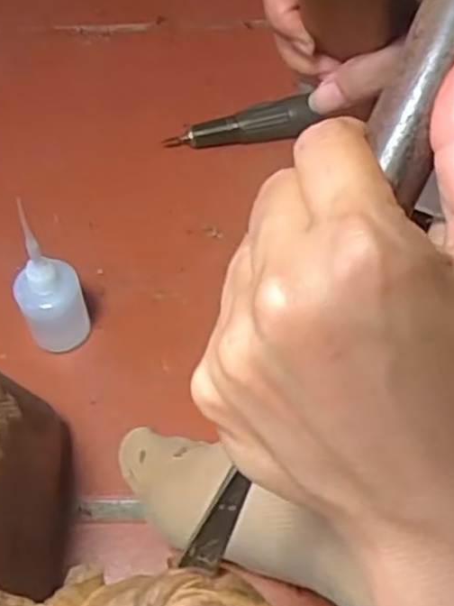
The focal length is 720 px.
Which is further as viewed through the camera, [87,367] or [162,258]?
[162,258]

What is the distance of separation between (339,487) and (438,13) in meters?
0.12

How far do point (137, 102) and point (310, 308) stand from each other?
45.3cm

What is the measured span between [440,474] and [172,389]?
0.27m

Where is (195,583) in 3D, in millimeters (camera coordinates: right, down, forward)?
(-9, 82, 216)

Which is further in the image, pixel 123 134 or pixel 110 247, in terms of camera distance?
pixel 123 134

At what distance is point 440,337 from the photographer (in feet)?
0.53

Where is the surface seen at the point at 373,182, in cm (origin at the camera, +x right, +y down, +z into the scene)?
(3.4, -2.8, 16.8)

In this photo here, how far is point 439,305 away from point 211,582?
11.2 cm

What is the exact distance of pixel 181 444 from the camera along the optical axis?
384 mm

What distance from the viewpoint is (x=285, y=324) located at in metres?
0.16

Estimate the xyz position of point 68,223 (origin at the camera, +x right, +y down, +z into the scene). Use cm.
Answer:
(-11.1, -5.6, 49.5)

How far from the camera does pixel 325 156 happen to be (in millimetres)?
176

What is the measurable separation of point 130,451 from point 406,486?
22.8 centimetres

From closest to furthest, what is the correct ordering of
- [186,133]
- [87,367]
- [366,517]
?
[366,517]
[87,367]
[186,133]

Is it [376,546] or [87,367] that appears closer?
[376,546]

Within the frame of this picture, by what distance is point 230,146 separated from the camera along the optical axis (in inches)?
20.69

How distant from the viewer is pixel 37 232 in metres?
0.49

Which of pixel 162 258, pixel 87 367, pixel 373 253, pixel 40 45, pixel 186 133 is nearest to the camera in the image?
pixel 373 253

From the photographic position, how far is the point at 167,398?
1.383ft

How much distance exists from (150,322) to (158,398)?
53 mm

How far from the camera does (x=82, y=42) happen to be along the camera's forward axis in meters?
0.60

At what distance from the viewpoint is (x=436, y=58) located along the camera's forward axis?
18.3cm
